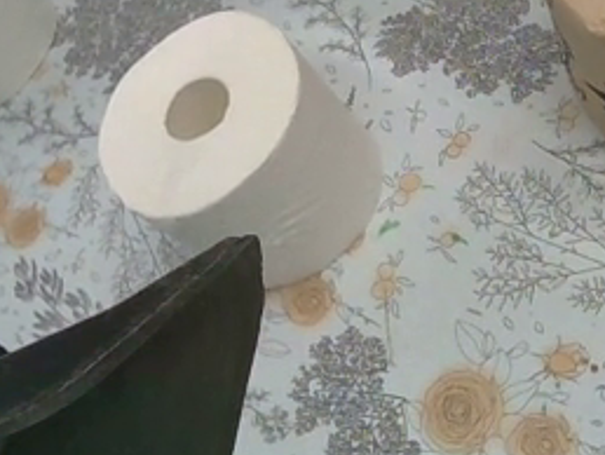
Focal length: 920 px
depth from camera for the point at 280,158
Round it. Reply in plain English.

The point at 280,158 is at a depth of 17 inches.

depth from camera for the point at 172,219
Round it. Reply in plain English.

The point at 172,219 is at a depth of 17 inches.

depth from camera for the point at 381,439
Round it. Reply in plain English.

The point at 381,439 is at a depth of 18 inches.

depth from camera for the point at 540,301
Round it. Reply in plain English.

The point at 540,301 is at a depth of 17 inches.

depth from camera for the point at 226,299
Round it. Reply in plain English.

The point at 226,299 is at a depth of 5 inches.

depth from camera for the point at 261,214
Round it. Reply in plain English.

The point at 261,214 is at a depth of 17 inches.

